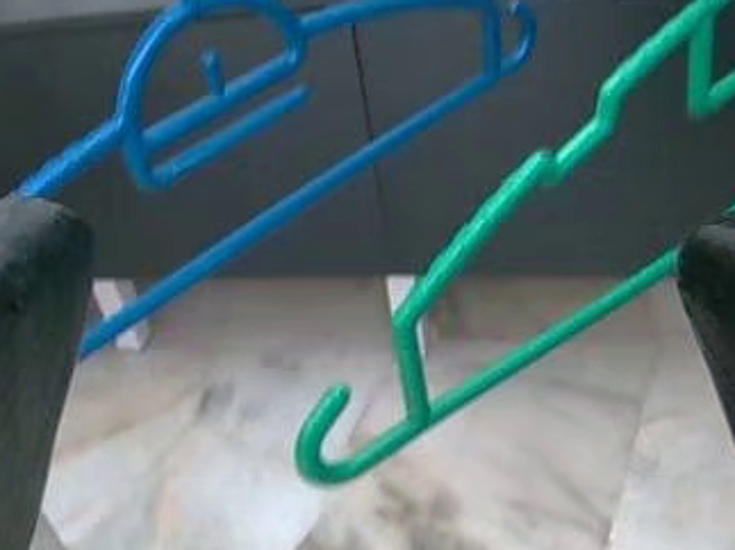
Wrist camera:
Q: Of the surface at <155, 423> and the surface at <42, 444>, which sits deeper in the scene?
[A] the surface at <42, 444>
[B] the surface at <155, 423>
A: B
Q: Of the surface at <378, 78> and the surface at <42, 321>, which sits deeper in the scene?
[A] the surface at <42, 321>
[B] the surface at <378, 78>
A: B
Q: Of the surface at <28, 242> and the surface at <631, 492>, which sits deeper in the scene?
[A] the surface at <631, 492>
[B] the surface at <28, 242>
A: A
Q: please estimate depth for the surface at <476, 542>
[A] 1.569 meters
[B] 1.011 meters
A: B
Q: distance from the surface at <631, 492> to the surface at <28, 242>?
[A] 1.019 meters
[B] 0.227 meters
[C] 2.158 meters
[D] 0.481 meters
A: A
